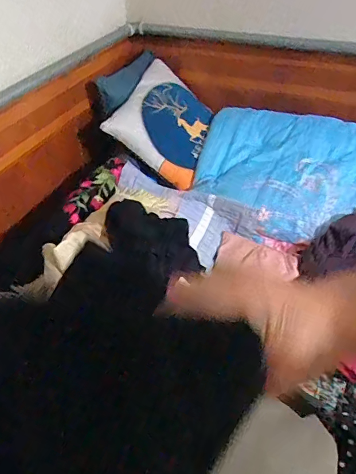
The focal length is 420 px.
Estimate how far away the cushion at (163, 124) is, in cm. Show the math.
Edge pixels: (104, 120), (189, 189)
Physical span ≈ 37.2 cm
Apparent span = √((189 - 104)² + (189 - 120)²) = 109 px
Depth = focal length × physical span / apparent span = 420 × 37.2 / 109 = 143.3 cm
